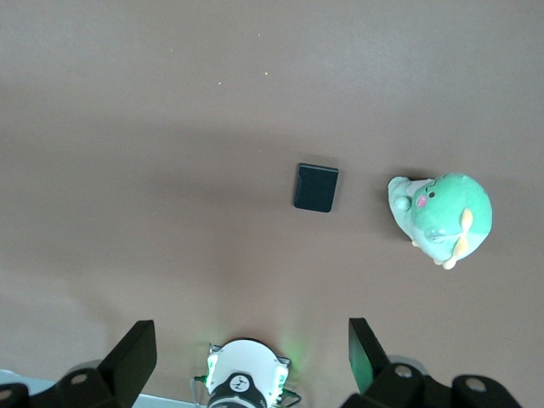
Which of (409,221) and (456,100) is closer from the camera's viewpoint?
(409,221)

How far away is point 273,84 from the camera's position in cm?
56.6

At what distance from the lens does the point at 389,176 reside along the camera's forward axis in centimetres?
59.5

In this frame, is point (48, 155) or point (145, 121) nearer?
point (145, 121)

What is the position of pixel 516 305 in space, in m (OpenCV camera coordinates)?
(0.483, 0.200, 0.648)

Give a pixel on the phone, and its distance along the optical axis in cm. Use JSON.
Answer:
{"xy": [315, 189], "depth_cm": 60.9}

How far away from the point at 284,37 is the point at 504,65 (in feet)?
1.16

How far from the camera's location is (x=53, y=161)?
66.0cm

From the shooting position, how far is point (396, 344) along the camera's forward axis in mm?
711

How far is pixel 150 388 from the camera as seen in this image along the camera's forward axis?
84.3cm

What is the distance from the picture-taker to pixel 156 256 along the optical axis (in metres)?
0.71

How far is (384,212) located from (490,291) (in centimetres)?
27.0

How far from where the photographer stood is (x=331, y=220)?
2.086 feet

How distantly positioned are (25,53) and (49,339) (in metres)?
0.67

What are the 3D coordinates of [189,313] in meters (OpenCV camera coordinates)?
(-0.193, 0.246, 0.747)

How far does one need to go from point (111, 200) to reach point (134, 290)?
8.50 inches

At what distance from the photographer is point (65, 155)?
653mm

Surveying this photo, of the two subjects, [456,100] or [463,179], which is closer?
[463,179]
